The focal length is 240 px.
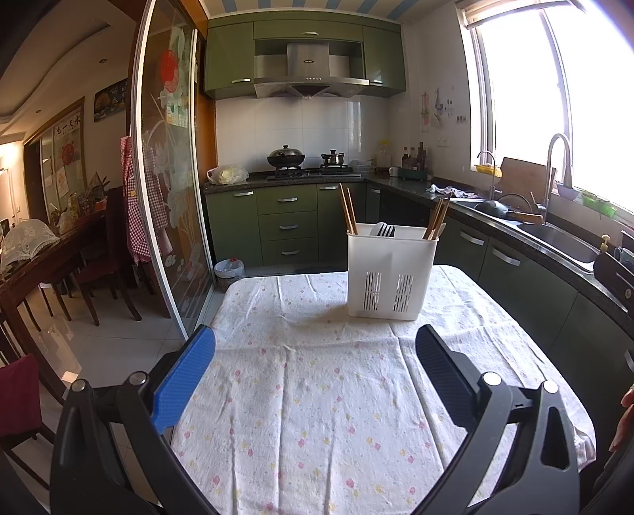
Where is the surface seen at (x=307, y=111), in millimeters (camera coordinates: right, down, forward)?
(-69, -1436, 2052)

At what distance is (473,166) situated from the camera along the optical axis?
1314mm

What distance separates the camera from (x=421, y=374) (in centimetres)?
29.8

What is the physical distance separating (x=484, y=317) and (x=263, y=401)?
1.401ft

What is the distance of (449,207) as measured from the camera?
0.908 m

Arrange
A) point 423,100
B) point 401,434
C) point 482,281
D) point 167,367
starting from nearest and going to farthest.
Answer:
point 167,367 < point 401,434 < point 482,281 < point 423,100

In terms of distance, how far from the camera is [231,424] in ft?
0.784

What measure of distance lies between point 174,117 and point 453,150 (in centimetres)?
191.8

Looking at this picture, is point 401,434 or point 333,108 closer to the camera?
point 401,434

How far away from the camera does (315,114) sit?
207.4 cm

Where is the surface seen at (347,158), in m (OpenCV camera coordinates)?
(0.332, -1.029, 2.298)

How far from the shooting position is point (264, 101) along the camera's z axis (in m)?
1.937

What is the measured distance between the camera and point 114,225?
1163mm

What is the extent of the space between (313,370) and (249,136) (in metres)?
2.278

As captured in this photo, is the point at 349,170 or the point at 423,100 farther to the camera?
the point at 349,170

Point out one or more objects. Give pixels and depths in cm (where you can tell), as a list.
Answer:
- sliding glass door (167, 198)
- white spoon (383, 230)
- table (309, 396): 28.4 cm
- white slotted utensil holder (391, 273): 37.9 cm

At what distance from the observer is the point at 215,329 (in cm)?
40.3

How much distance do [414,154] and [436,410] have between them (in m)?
2.041
